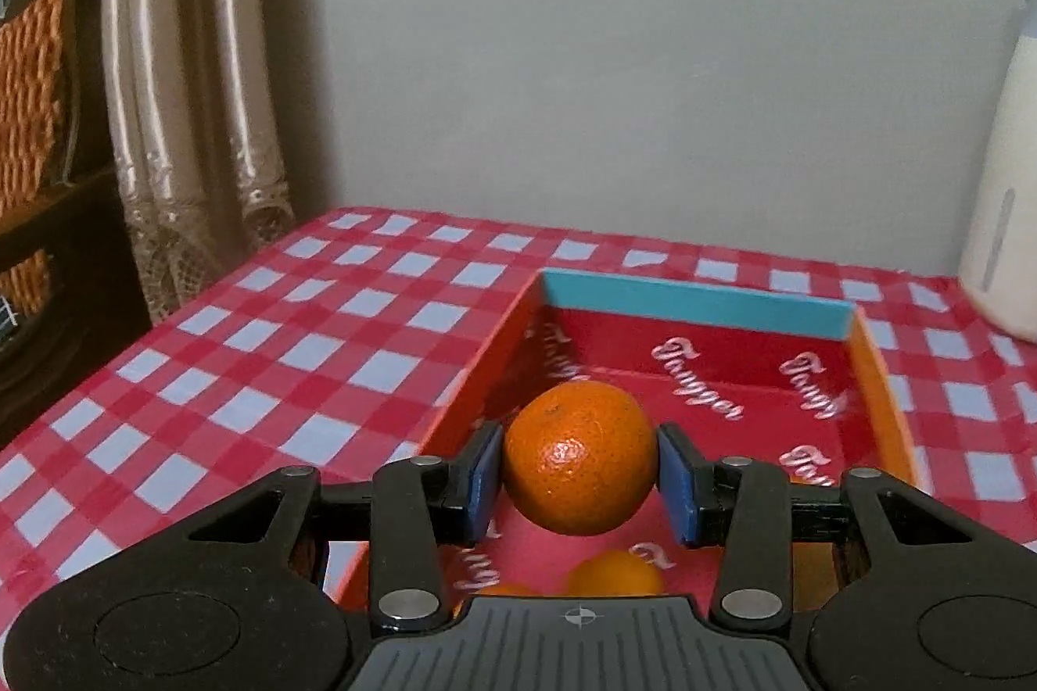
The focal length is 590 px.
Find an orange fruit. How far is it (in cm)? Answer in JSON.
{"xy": [579, 451], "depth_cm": 12.8}
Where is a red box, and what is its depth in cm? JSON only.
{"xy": [783, 381], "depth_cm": 30.0}
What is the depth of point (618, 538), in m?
0.222
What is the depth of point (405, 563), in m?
0.070
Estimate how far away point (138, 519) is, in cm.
20.5
